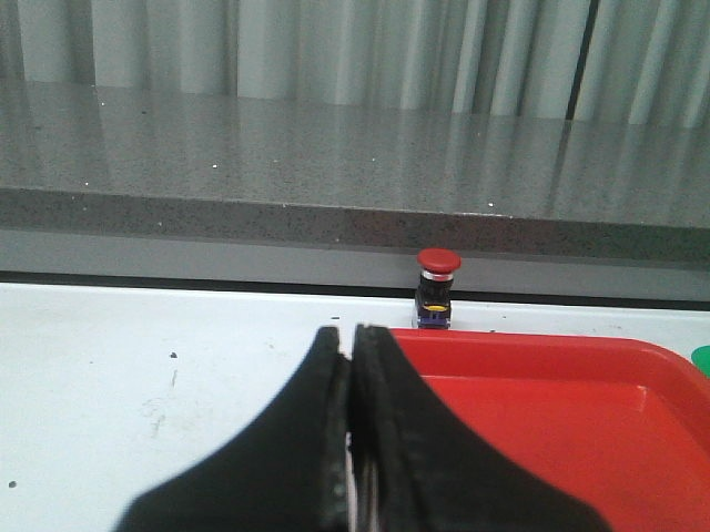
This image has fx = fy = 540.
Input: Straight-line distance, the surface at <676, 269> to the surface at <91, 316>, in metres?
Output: About 0.566 m.
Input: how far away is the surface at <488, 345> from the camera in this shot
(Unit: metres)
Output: 0.431 m.
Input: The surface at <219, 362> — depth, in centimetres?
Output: About 43.3 cm from the camera.
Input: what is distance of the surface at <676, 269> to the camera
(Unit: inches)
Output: The depth is 22.0 in.
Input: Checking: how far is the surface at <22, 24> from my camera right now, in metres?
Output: Close to 0.998 m.
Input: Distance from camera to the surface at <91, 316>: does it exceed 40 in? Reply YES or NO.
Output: NO
